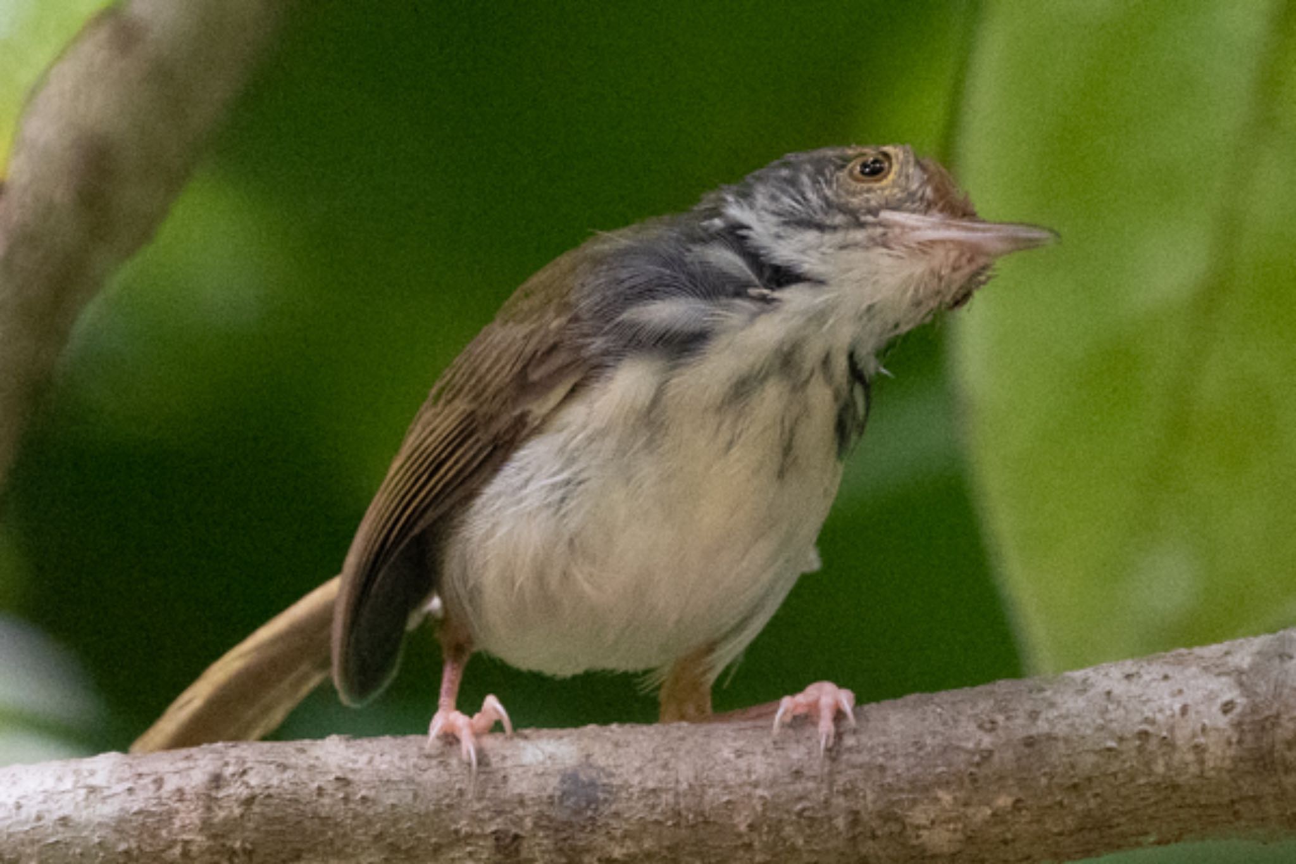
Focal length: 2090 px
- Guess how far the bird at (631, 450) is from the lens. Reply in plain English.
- Looks like 7.0 inches.
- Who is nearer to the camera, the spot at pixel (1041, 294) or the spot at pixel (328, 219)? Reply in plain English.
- the spot at pixel (1041, 294)
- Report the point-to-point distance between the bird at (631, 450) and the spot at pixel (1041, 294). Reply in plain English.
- 1.5 inches or so.
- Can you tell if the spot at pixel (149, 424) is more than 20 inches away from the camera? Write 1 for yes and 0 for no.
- 0
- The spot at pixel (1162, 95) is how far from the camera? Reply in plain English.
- 5.9 inches or so.
